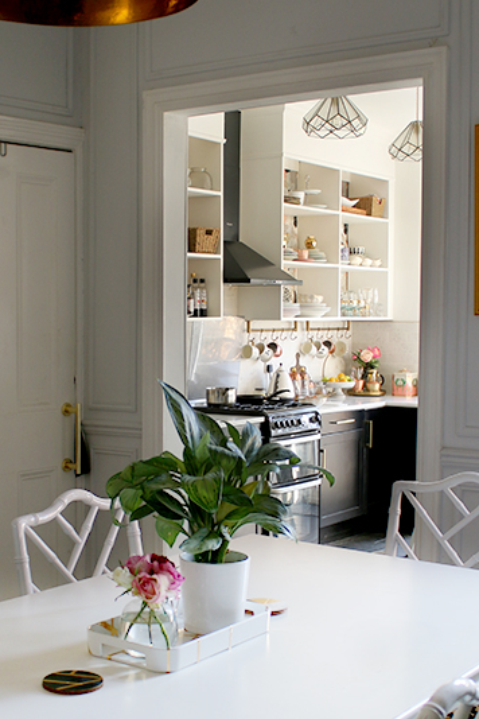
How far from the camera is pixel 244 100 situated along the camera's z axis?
4.19 metres

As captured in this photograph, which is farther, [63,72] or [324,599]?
[63,72]

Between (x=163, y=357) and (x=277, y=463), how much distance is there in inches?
94.9

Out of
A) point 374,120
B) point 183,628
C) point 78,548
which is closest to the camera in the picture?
point 183,628

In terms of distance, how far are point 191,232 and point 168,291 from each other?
1.39 meters

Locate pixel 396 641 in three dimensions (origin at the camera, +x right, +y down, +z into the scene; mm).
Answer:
(302, 544, 2024)

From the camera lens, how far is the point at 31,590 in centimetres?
250

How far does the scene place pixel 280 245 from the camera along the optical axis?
6.36 metres

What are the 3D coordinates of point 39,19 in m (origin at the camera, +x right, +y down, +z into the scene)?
(-0.36, -0.60, 1.89)

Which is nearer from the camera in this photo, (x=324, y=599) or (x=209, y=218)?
(x=324, y=599)

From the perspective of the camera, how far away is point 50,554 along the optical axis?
8.48 feet

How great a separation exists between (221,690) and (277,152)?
16.4 ft

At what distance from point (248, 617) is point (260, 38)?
270cm

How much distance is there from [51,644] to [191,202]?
419 centimetres

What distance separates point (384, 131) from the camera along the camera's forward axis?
7.96 m

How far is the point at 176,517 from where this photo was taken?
78.8 inches

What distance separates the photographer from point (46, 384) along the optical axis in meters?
4.50

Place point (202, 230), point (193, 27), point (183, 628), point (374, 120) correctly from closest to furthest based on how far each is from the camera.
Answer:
point (183, 628), point (193, 27), point (202, 230), point (374, 120)

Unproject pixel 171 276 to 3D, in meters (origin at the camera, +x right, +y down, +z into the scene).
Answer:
(-0.29, -0.35, 4.47)

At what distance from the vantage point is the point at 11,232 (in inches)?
170

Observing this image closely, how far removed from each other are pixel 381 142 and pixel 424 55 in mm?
4282

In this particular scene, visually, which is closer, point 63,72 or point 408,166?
point 63,72

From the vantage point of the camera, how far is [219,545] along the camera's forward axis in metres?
1.99
